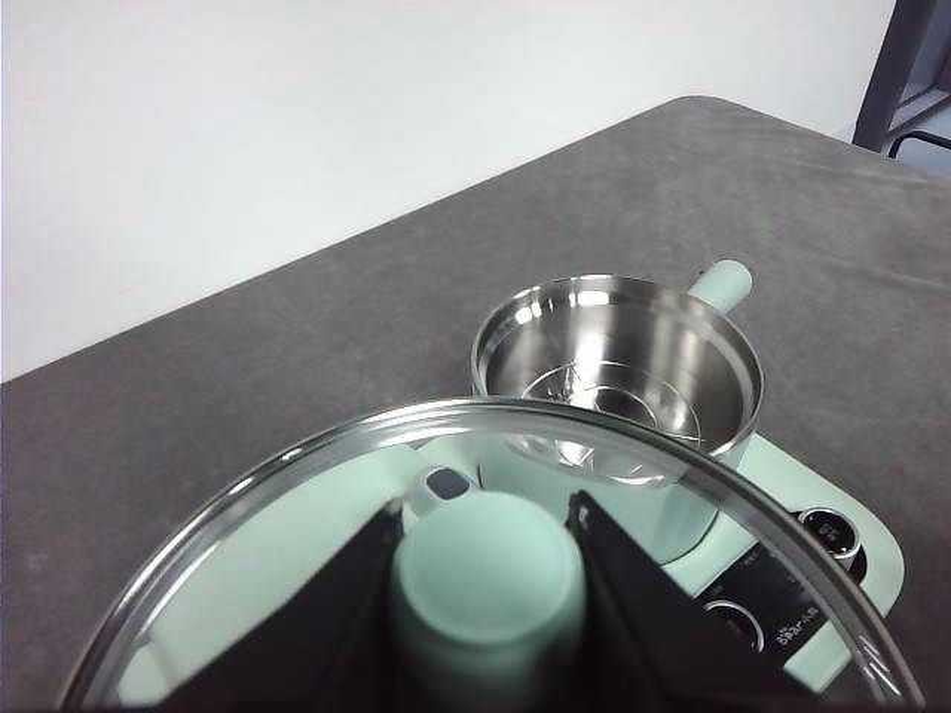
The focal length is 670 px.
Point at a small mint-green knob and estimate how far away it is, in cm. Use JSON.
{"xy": [486, 596], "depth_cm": 9.4}
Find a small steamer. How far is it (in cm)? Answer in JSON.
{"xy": [617, 364], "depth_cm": 43.4}
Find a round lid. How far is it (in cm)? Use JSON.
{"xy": [491, 565], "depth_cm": 9.8}
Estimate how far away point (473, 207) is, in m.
0.765
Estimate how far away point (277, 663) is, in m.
0.074
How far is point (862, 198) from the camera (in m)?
0.767
